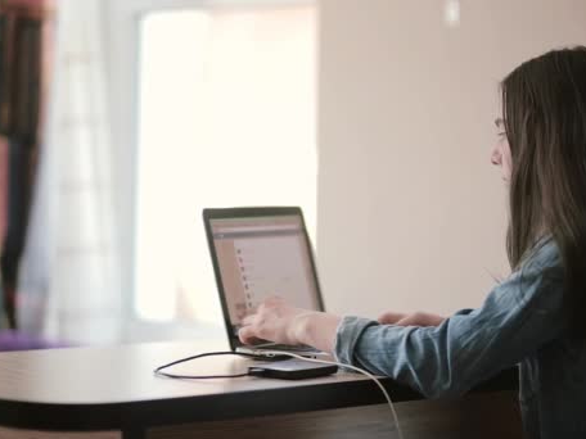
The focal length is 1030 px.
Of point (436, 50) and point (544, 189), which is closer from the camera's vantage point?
point (544, 189)

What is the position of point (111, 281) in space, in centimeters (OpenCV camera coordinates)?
(-77, 26, 438)

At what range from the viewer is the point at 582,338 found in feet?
4.63

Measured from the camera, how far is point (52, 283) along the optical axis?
4.37 m

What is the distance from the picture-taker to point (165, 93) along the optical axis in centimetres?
439

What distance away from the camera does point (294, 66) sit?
4145mm

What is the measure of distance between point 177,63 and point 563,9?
1866 mm

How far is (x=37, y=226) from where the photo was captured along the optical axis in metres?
4.34

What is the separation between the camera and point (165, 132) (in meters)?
4.42

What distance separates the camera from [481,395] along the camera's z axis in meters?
1.81

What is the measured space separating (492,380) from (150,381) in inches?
21.3

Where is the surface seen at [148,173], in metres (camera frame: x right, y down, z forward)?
(-0.63, -0.20, 4.49)

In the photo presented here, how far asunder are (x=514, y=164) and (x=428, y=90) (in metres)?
1.74

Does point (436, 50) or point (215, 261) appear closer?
point (215, 261)

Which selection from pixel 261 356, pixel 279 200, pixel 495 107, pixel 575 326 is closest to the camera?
pixel 575 326

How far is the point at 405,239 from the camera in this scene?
329 centimetres

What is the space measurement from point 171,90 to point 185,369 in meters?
2.92

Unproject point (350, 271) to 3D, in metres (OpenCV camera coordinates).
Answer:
(0.19, 0.17, 3.40)

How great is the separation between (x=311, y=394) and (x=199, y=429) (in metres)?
0.16

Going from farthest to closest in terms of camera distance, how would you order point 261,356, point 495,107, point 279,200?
point 279,200, point 495,107, point 261,356

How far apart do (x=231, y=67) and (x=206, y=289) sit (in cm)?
93

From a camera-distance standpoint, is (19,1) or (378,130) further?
(19,1)

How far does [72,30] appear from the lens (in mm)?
4385
